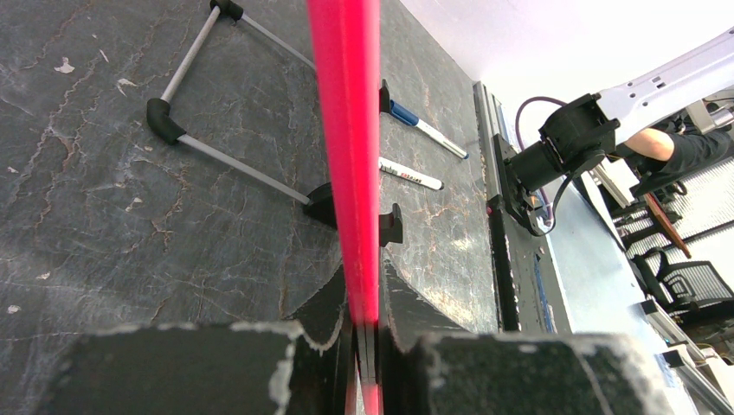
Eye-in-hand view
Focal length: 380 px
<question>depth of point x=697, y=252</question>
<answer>316.5 cm.</answer>
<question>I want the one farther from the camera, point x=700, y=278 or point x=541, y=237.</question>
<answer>Point x=700, y=278.</answer>
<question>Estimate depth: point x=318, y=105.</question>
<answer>31.3 cm.</answer>
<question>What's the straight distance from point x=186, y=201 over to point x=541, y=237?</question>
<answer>49.2 cm.</answer>
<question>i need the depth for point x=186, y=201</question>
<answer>18.6 cm.</answer>
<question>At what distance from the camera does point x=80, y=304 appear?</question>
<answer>13.5 cm.</answer>
